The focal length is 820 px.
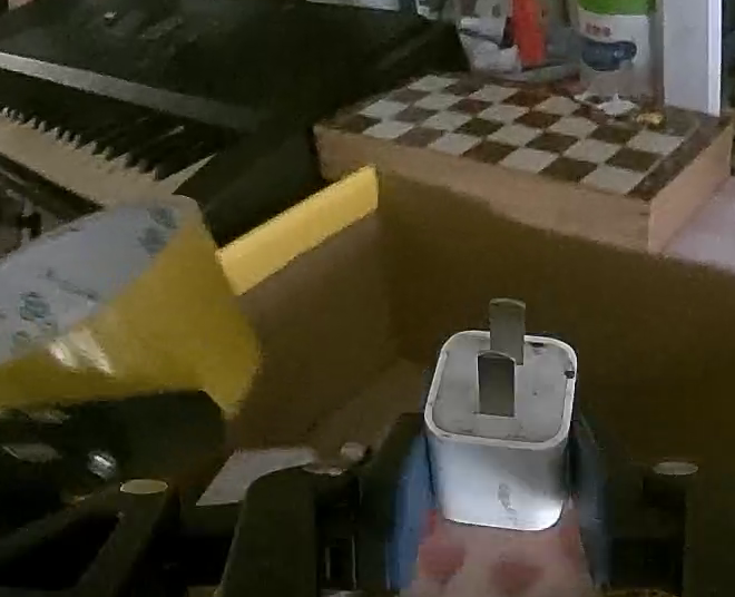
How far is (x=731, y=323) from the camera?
0.280m

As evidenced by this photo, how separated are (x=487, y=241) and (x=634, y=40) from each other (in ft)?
1.308

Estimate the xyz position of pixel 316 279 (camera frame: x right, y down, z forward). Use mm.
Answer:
(-24, -9, 386)

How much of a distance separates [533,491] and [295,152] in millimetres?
560

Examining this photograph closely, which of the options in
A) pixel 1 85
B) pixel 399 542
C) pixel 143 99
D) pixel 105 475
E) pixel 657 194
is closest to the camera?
pixel 399 542

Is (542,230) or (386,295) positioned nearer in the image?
(542,230)

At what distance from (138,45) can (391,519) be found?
36.99 inches

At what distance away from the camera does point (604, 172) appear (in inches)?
19.78

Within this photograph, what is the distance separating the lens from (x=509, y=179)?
0.527 m

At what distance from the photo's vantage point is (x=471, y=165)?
1.787ft

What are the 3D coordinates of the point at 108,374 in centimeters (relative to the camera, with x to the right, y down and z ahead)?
(-5.3, 1.6, 16.5)

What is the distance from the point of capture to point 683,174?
1.621 feet

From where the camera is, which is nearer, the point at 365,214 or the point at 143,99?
the point at 365,214

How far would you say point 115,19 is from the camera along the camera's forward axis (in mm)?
1049

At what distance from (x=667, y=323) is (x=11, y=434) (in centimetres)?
24.5

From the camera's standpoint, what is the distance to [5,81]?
1.036 metres

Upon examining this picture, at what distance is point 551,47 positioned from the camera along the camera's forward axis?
769mm

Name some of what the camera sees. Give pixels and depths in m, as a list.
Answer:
- charger (501, 430): 0.119 m
